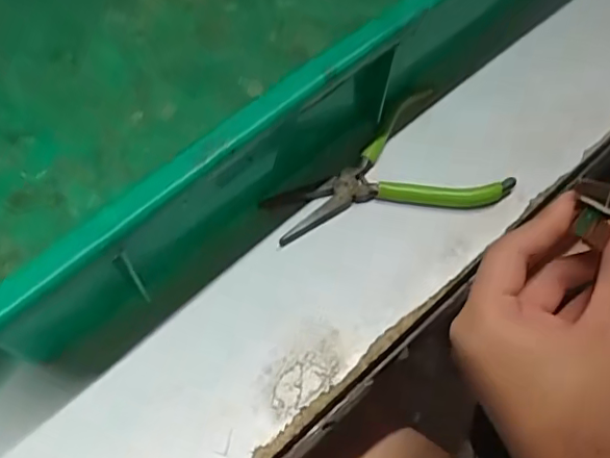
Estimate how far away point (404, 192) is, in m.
0.29
